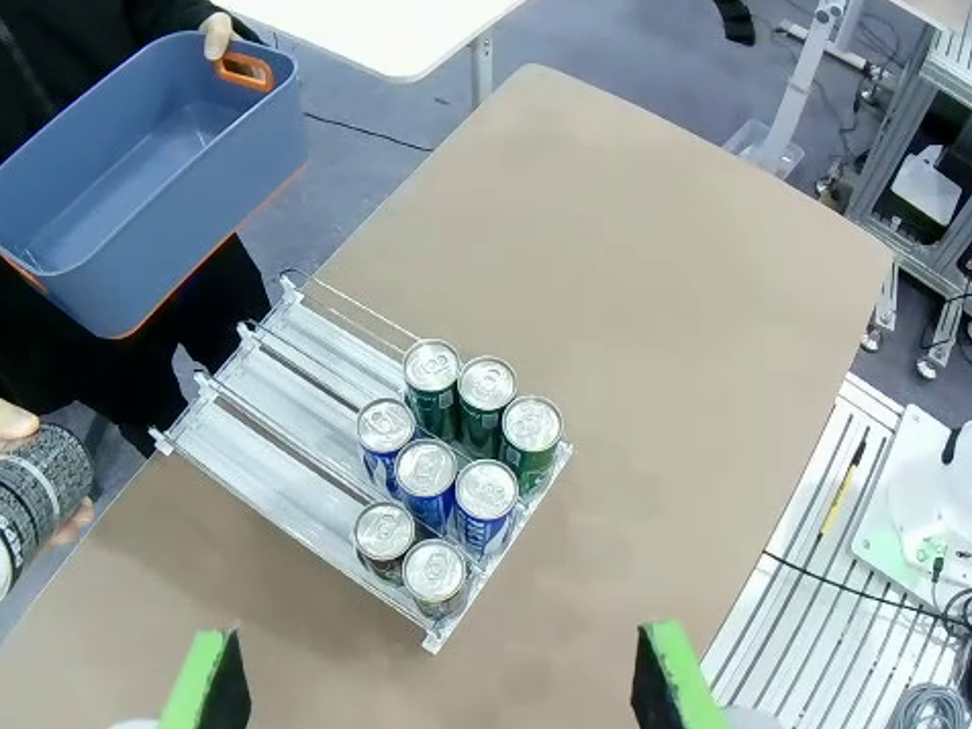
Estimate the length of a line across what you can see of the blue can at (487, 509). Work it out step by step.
Physical size ≈ 4.6 cm
Edges: (456, 509), (513, 509)
Size in the image = 513 − 456 = 57 px
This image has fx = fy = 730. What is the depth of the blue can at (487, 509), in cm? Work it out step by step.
Depth = focal length × physical size / size in the image = 730 × 4.6 / 57 = 58.9 cm
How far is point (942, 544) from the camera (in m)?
0.763
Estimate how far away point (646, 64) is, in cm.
227.7
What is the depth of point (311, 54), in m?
2.338
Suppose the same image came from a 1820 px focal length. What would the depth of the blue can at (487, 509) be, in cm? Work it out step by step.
Depth = focal length × physical size / size in the image = 1820 × 4.6 / 57 = 146.9 cm
